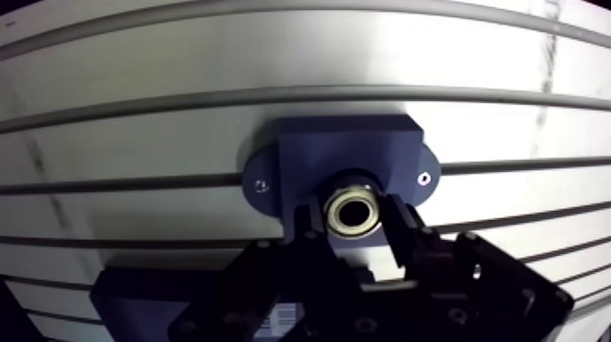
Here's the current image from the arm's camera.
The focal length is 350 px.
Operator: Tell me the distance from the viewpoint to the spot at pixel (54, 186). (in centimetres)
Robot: 20.8
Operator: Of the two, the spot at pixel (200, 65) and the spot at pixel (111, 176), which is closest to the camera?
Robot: spot at pixel (200, 65)
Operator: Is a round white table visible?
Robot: no
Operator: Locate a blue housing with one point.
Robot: (339, 153)
